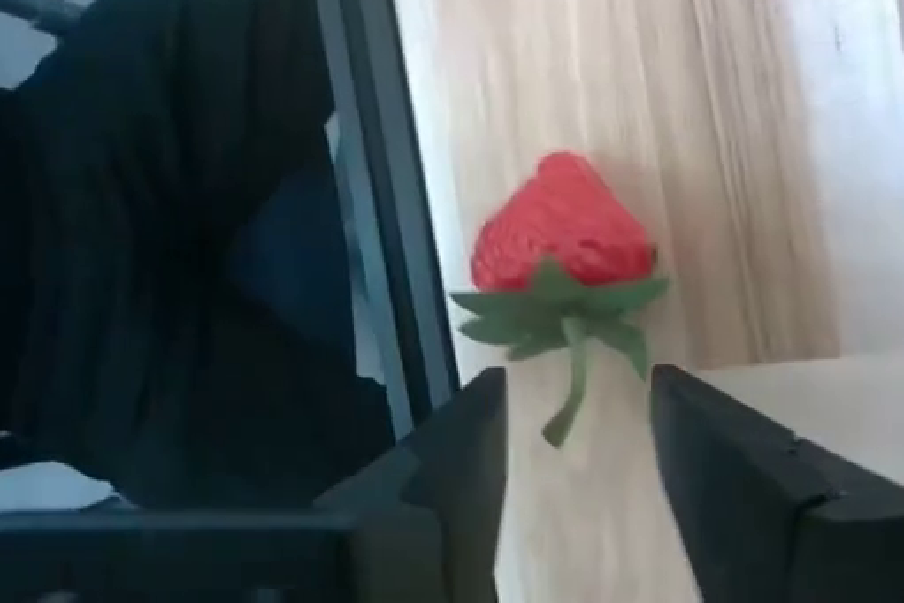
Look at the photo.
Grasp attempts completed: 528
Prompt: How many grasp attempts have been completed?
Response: 528 grasp attempts

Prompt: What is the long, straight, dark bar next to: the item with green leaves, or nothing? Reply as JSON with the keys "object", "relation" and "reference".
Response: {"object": "long dark bar", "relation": "next to", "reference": "item with green leaves"}

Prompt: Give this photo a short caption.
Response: A strawberry in front of a gripper

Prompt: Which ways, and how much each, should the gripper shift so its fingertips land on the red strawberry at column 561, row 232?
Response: 0.5 cm to the left, 3.3 cm up and 1.2 cm back

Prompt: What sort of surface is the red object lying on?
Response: A light wooden surface

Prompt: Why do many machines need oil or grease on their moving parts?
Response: It reduces friction and wear where the parts rub together.

